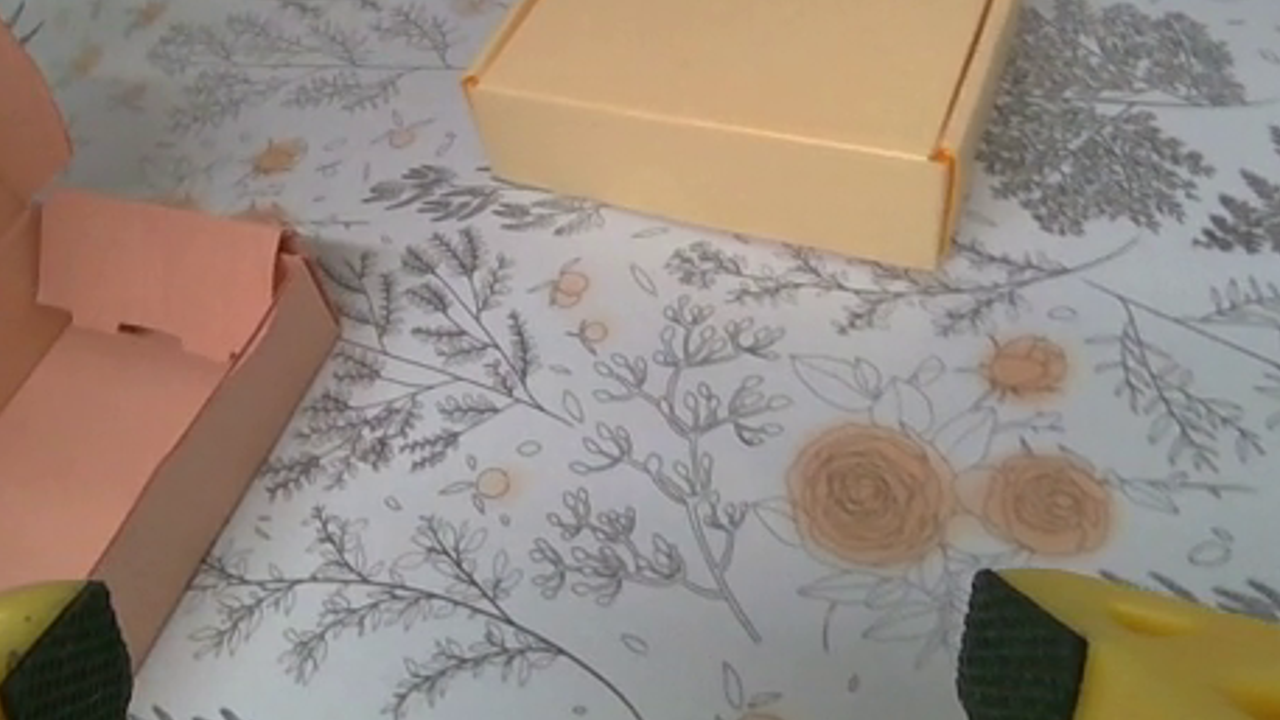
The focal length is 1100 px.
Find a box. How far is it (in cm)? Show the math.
Location: (782, 82)
Edge pixels: (507, 14), (988, 110)
Apparent size = sqrt((988 - 507)^2 + (110 - 14)^2) = 490 px
True size ≈ 15.4 cm
Distance from the camera = focal length * true size / apparent size = 1100 * 15.4 / 490 = 34.6 cm
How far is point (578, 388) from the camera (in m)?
0.31
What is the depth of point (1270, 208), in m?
0.30
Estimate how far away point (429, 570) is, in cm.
28.2
